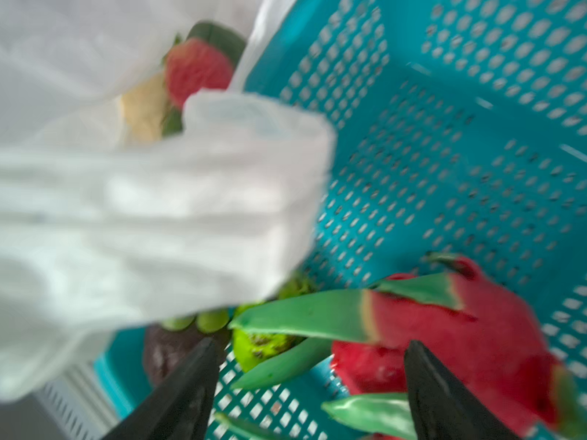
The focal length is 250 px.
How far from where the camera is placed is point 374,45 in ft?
0.610

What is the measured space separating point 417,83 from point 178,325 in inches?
10.03

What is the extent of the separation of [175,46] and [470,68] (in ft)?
0.744

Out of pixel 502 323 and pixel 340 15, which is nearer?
pixel 502 323

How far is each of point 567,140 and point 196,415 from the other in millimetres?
270

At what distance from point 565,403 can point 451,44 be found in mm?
214

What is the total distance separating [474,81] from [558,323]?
173 mm

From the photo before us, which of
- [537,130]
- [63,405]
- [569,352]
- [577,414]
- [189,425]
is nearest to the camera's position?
[189,425]

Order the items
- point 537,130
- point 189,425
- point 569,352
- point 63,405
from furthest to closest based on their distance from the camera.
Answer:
point 63,405 > point 537,130 > point 569,352 > point 189,425

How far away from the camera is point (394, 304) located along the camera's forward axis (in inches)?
5.40

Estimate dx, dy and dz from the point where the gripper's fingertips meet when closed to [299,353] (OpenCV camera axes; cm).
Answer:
(-0.1, 3.4, 6.9)

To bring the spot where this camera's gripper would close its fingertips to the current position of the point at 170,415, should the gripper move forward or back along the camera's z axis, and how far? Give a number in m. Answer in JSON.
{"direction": "back", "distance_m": 0.027}

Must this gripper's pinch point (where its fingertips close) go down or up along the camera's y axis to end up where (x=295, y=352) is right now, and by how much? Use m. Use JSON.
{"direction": "down", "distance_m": 0.033}

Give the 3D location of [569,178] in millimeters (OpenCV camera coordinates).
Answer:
(205, -29, 166)

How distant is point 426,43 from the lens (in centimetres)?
18.7

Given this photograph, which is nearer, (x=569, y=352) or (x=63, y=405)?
(x=569, y=352)

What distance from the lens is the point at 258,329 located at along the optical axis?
0.153m

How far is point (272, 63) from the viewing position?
0.473 ft

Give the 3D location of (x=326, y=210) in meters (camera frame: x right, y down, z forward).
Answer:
(0.032, -0.008, 0.230)

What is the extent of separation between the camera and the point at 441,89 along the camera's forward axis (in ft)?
0.658

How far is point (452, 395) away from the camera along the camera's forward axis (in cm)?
6.4

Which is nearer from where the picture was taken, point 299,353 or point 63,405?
point 299,353

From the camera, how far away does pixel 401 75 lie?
8.34 inches

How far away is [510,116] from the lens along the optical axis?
0.587 feet

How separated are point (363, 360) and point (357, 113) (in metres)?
0.184

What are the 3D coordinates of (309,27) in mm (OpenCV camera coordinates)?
(10, -108, 145)

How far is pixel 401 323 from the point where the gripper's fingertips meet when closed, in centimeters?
6.4
